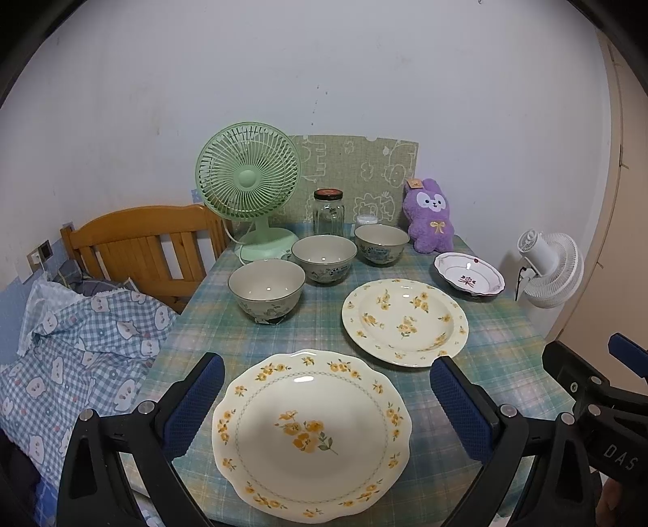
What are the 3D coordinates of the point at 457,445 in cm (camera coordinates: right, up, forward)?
(15.7, -19.5, 22.2)

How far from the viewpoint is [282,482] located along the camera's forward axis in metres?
0.191

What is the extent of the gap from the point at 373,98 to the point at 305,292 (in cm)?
54.6

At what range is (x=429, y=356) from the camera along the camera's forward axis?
303 millimetres

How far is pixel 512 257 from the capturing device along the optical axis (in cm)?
79.4

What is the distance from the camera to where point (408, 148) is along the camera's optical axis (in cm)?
60.7

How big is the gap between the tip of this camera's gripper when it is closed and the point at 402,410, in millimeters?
173

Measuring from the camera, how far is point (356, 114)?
0.558m

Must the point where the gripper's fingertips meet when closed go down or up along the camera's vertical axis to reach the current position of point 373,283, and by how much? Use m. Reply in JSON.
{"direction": "up", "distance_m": 0.034}

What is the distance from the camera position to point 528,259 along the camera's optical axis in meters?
0.614

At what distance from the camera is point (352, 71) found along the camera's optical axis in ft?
1.585

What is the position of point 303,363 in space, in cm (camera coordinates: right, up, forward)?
(-3.0, -10.2, 30.8)

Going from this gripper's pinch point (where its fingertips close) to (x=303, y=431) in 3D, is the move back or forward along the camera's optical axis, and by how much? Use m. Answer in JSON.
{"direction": "forward", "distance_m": 0.117}

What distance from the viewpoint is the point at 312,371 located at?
30.6 centimetres

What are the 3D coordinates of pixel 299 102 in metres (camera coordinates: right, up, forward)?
(-0.073, 0.483, 0.537)

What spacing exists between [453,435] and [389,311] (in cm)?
23.8

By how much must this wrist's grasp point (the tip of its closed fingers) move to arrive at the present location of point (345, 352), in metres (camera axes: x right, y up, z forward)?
(0.027, -0.067, 0.227)

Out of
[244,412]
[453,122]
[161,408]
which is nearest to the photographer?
[161,408]

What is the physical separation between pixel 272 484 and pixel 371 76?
0.835 metres

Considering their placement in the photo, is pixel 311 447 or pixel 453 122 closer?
pixel 311 447

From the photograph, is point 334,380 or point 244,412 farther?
point 334,380

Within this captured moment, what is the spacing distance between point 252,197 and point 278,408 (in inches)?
15.04

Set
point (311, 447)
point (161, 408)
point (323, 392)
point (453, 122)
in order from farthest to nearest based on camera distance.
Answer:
point (453, 122), point (323, 392), point (311, 447), point (161, 408)

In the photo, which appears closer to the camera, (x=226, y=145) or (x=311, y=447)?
(x=311, y=447)

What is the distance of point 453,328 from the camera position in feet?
1.132

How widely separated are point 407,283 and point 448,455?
311mm

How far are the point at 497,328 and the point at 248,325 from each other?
45.2cm
